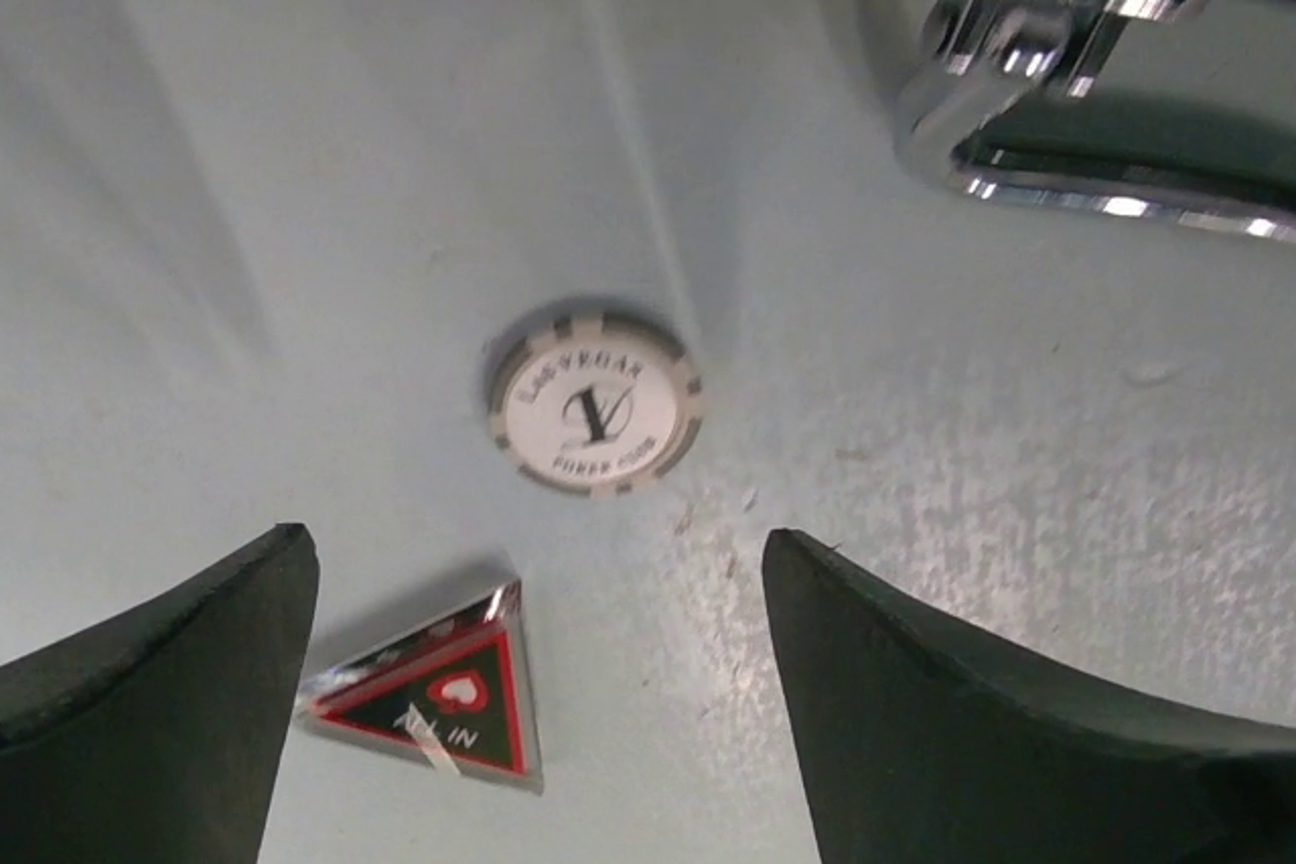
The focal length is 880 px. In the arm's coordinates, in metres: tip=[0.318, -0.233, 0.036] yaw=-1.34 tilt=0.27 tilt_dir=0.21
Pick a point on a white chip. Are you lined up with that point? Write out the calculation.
White chip: pixel (595, 386)
Where the gripper would land: (531, 453)
Gap right in the picture ≈ 0.012 m
Gap up in the picture ≈ 0.016 m
Picture right, in the arm's axes = (cos(yaw), sin(yaw)) = (cos(-1.34), sin(-1.34)) = (0.229, -0.973)
Picture up, in the arm's axes = (-sin(yaw), cos(yaw)) = (0.973, 0.229)
Move = gap right · picture right + gap up · picture up = 0.012 · (0.229, -0.973) + 0.016 · (0.973, 0.229) = (0.018, -0.008) m
New position = tip + move = (0.318, -0.233) + (0.018, -0.008) = (0.336, -0.241) m
Length of the move = √(0.018² + (-0.008)²) = 0.01970 m
Lined up (within 0.02 m)? 0.01970 < 0.02, so yes
